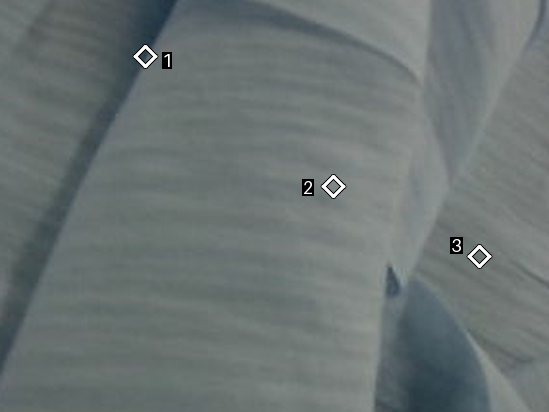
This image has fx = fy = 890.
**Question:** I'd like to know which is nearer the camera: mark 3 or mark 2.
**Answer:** Mark 2

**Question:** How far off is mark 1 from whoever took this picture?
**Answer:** 0.175 m

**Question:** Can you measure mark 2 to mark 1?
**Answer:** 0.047 m

